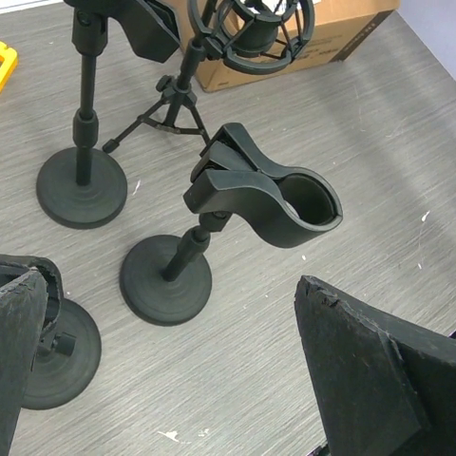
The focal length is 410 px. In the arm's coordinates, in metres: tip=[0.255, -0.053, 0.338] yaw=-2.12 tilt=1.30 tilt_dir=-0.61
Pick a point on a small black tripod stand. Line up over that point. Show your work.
Small black tripod stand: at (81, 187)
Going straight down, the gripper lands at: (111, 367)
Offset right in the picture ≈ -0.052 m
Offset up in the picture ≈ 0.202 m
Picture right, in the arm's axes = (cos(yaw), sin(yaw)) = (cos(-2.12), sin(-2.12)) = (-0.522, -0.853)
Picture up, in the arm's axes = (-sin(yaw), cos(yaw)) = (0.853, -0.522)
Move = offset right × picture right + offset up × picture up = -0.052 × (-0.522, -0.853) + 0.202 × (0.853, -0.522) = (0.199, -0.061) m
Target = tip + move = (0.255, -0.053) + (0.199, -0.061) = (0.454, -0.114) m
Distance to move = √(0.199² + (-0.061)²) = 0.208 m
Lined up before moving (within 0.02 m)? 0.208 ≥ 0.02, so no
